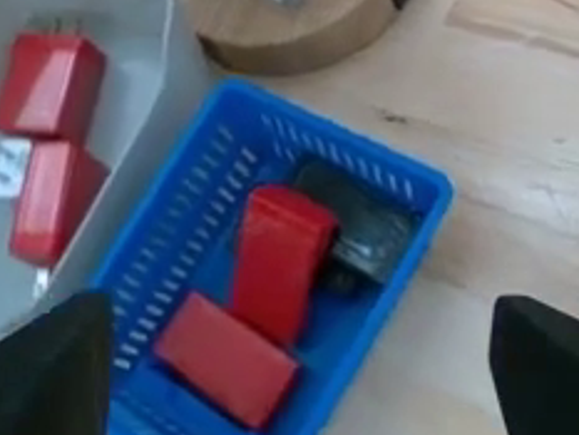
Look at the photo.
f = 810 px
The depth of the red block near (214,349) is 0.350 m.
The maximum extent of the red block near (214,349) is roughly 0.061 m.
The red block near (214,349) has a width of 0.034 m.
